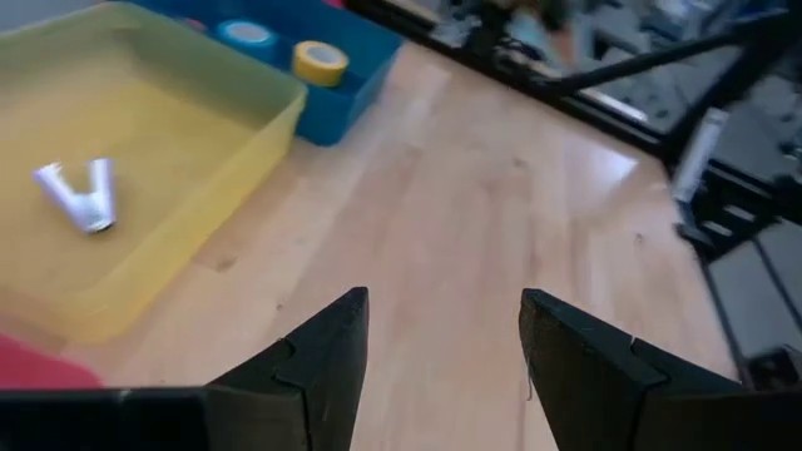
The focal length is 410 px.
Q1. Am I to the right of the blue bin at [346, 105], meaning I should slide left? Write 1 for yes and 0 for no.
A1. 1

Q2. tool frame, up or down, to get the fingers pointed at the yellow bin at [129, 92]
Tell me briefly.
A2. It's up in the gripper's frame.

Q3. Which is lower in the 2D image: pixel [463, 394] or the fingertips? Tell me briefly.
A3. Pixel [463, 394] is lower in the 2D image.

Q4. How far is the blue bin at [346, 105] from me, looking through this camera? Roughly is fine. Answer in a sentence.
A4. The z-distance from the camera to the blue bin at [346, 105] is 38 cm.

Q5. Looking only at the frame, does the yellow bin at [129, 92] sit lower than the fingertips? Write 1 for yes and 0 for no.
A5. 0.

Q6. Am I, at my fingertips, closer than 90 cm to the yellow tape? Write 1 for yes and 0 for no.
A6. 1

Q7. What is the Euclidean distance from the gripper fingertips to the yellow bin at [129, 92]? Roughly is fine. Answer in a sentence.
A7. The distance separating the yellow bin at [129, 92] from the fingertips is 40 cm.

